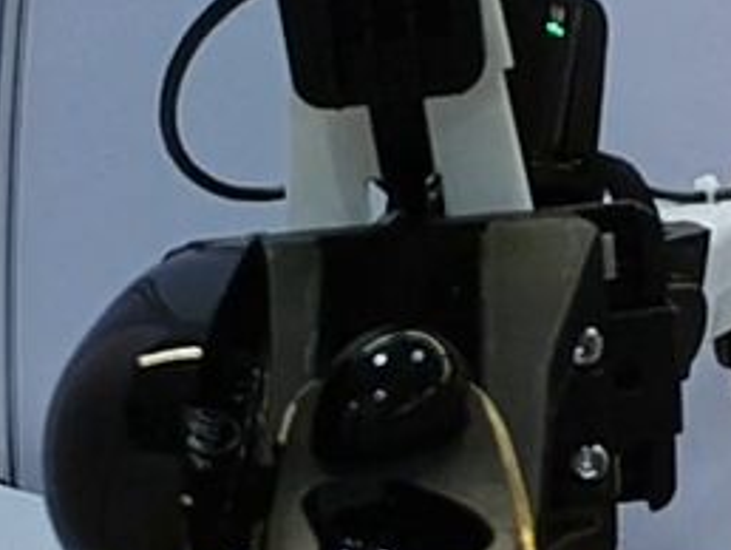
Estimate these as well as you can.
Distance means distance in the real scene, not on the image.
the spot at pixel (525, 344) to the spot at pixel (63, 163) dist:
88.1 cm
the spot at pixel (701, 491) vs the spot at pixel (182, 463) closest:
The spot at pixel (182, 463)
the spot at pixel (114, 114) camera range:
92.5 cm
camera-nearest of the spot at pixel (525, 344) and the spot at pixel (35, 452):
The spot at pixel (525, 344)
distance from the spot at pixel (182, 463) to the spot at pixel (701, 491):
89.9 cm
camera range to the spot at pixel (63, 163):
94.9 cm
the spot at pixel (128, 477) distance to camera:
7.5 cm
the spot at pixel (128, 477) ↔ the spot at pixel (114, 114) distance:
89.7 cm
